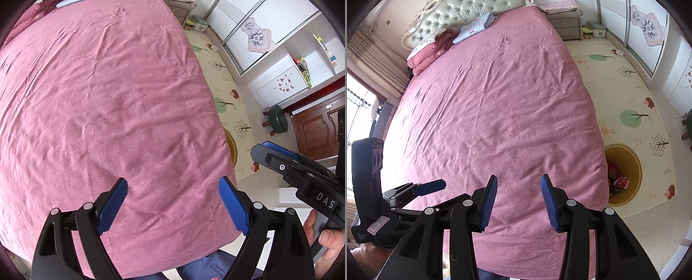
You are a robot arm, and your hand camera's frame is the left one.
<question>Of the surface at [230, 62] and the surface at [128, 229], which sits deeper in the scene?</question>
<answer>The surface at [230, 62]</answer>
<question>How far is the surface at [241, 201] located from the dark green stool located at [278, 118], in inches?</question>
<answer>60.0 inches</answer>
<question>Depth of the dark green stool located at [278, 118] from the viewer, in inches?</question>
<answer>42.8 inches</answer>
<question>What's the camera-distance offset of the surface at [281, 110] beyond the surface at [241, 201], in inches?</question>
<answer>42.5 inches</answer>
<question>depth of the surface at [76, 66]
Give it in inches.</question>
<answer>10.8 inches</answer>
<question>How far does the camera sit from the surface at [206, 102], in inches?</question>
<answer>15.4 inches</answer>
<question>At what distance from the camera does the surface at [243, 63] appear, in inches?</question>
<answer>43.8 inches</answer>
